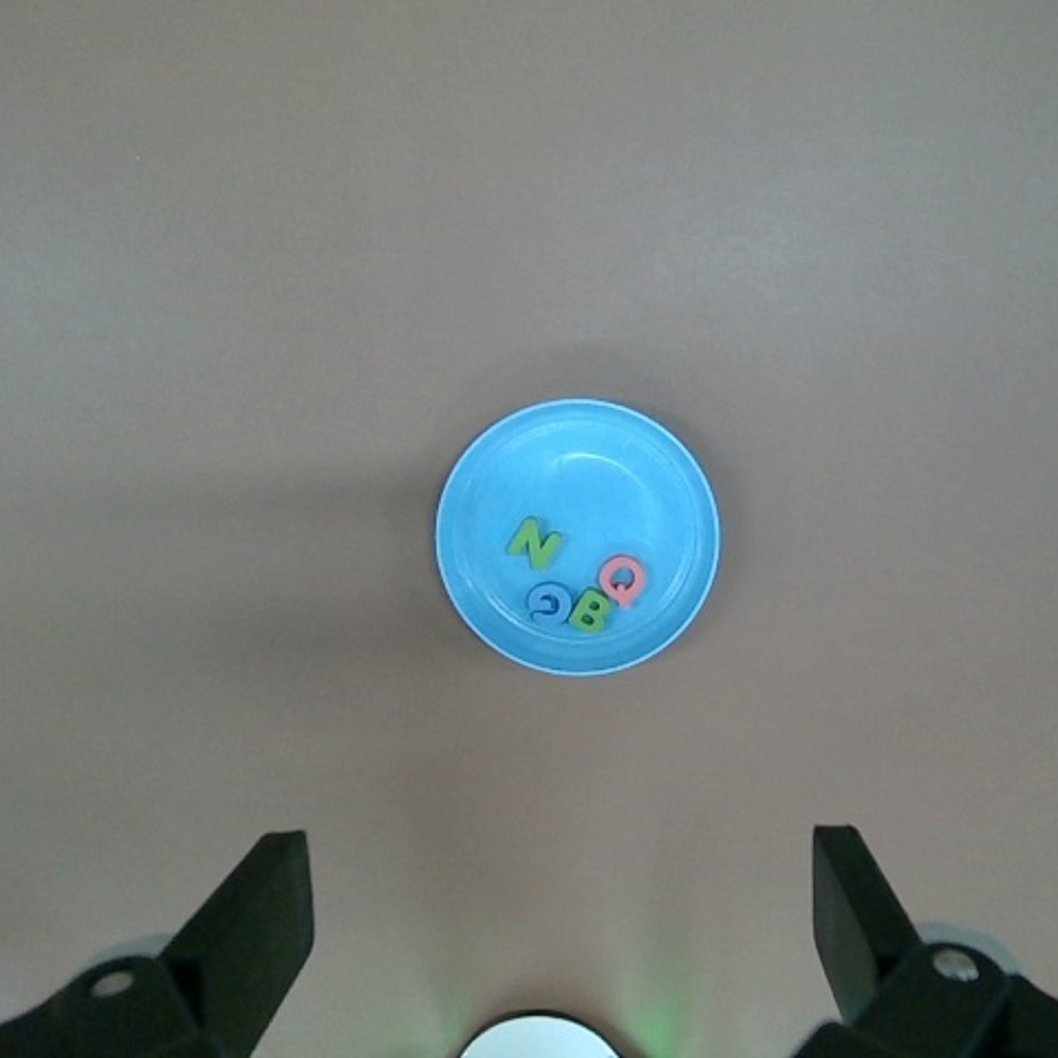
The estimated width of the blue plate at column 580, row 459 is 19.9 cm.
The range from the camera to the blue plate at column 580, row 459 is 60.5 cm.
